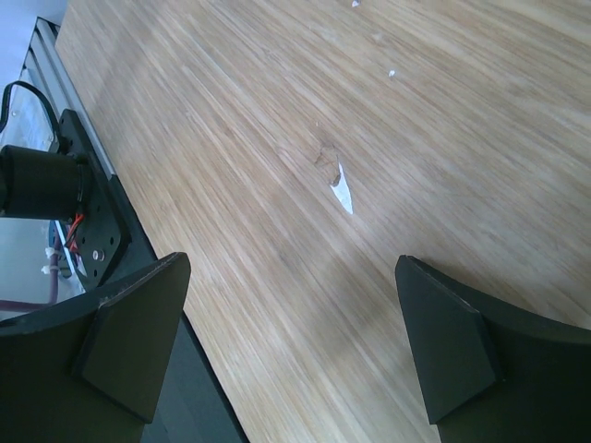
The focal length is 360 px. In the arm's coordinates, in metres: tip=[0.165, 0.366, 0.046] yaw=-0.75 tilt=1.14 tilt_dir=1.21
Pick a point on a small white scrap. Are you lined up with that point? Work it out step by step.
Small white scrap: pixel (342, 191)
Where the gripper would land if lowered straight down: (333, 265)
Offset right in the picture ≈ 0.007 m
Offset up in the picture ≈ 0.035 m
Picture right, in the arm's axes = (cos(yaw), sin(yaw)) = (cos(-0.75), sin(-0.75)) = (0.732, -0.682)
Picture up, in the arm's axes = (-sin(yaw), cos(yaw)) = (0.682, 0.732)
Move = offset right × picture right + offset up × picture up = 0.007 × (0.732, -0.682) + 0.035 × (0.682, 0.732) = (0.029, 0.021) m
Target = tip + move = (0.165, 0.366) + (0.029, 0.021) = (0.194, 0.387) m
Length of the move = √(0.029² + 0.021²) = 0.036 m
Lined up (within 0.02 m)? 0.036 ≥ 0.02, so no
